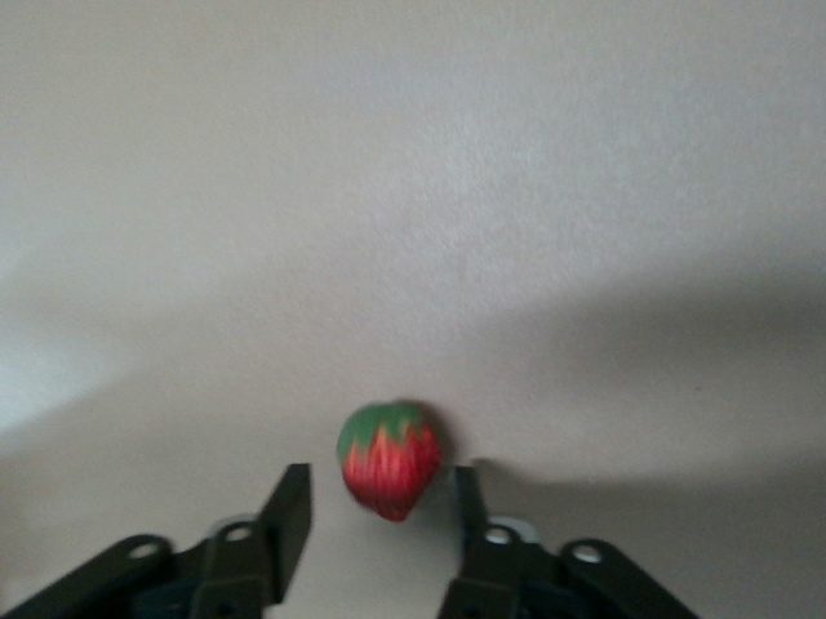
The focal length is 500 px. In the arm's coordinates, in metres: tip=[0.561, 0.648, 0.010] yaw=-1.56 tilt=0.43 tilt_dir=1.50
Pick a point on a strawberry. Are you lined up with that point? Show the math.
Strawberry: pixel (389, 450)
Spot straight below the gripper: (383, 493)
Gap right in the image ≈ 0.008 m
Gap up in the image ≈ 0.019 m
Image right, in the arm's axes = (cos(yaw), sin(yaw)) = (cos(-1.56), sin(-1.56)) = (0.011, -1.000)
Image up, in the arm's axes = (-sin(yaw), cos(yaw)) = (1.000, 0.011)
Move = gap right × image right + gap up × image up = 0.008 × (0.011, -1.000) + 0.019 × (1.000, 0.011) = (0.019, -0.008) m
New position = tip + move = (0.561, 0.648) + (0.019, -0.008) = (0.580, 0.640) m
Distance to move = √(0.019² + (-0.008)²) = 0.021 m
Lined up (within 0.02 m)? 0.021 ≥ 0.02, so no
